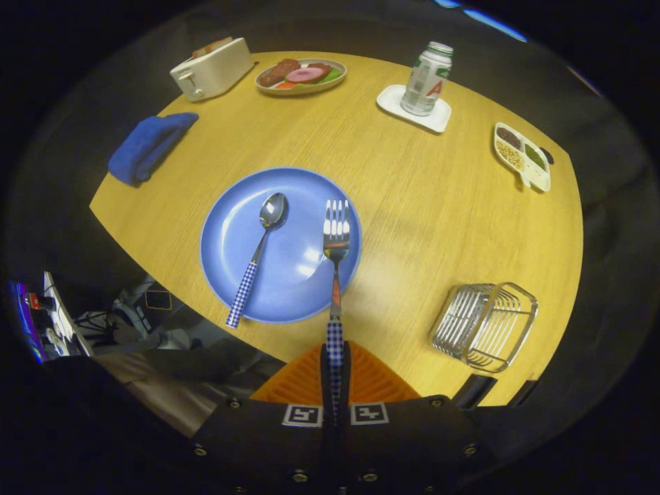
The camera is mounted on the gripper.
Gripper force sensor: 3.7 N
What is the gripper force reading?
3.7 N
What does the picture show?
It shows a robot gripper holding a fork above a blue plate on a wooden table with various kitchen items.
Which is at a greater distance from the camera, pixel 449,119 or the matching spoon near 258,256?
Pixel 449,119
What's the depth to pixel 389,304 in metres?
0.264 meters
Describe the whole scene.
A gripper with orange fingers holds a fork with a checked handle over a blue plate on a wooden table, and a spoon with a similar handle lies on the plate. Around them are a blue cloth, a white toaster, a plate of food, a can on a small white dish, a divided dish and a metal wire rack. The area beyond the table is mostly dark.
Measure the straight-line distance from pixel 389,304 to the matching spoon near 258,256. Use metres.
0.175 meters
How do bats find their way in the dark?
Many bats use echolocation, making calls and listening for the echoes.
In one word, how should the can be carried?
Upright
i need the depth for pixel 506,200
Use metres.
0.293 meters
